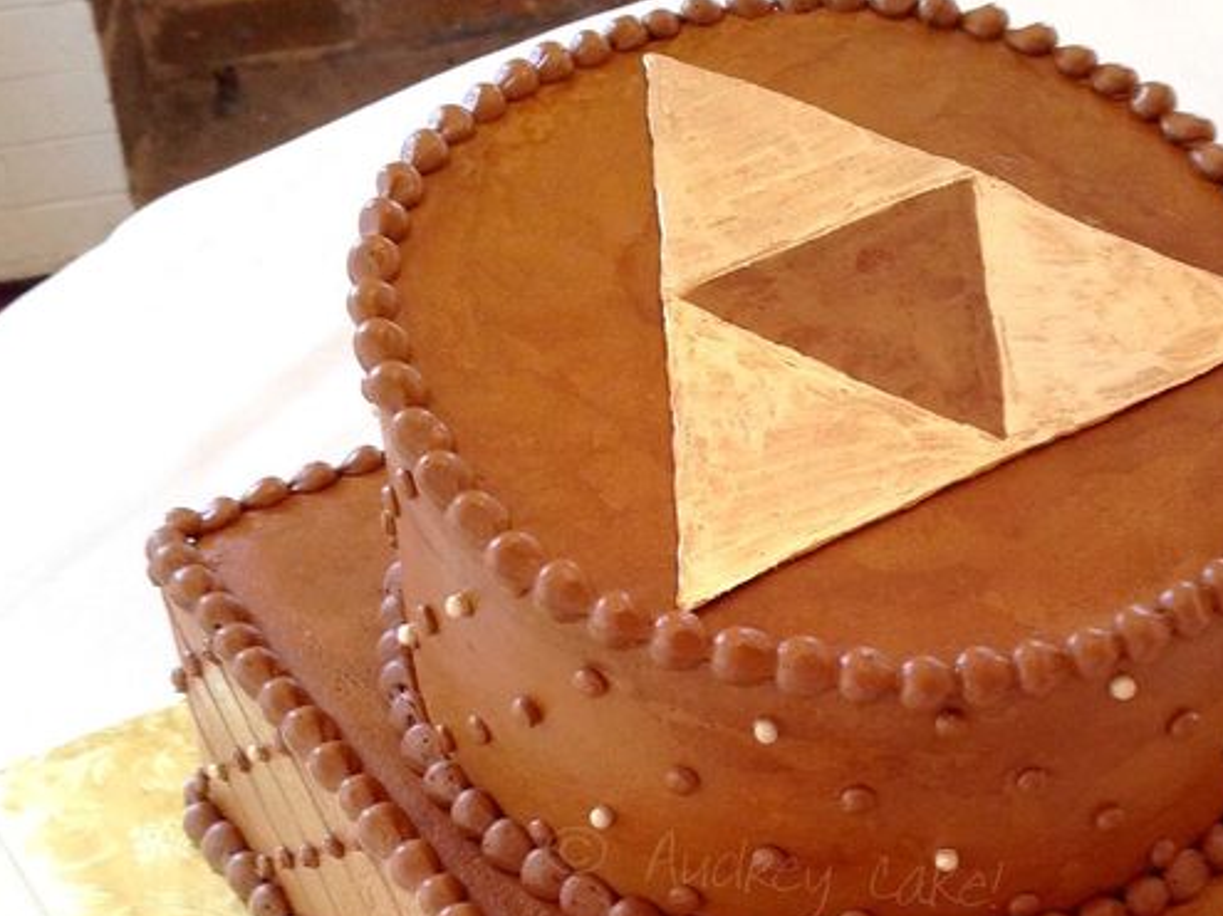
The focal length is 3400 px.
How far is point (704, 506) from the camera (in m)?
0.742
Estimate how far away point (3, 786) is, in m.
0.917
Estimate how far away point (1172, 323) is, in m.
0.795
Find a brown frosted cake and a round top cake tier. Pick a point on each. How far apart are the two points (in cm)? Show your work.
Brown frosted cake: at (857, 711), depth ≈ 72.2 cm
Round top cake tier: at (842, 481), depth ≈ 75.0 cm
Offset across the image ≈ 5.2 cm
Depth offset = 75.0 - 72.2 = 2.8 cm
Straight-line distance = √(offset across the image² + depth offset²) = √(5.2² + 2.8²) = 5.9 cm
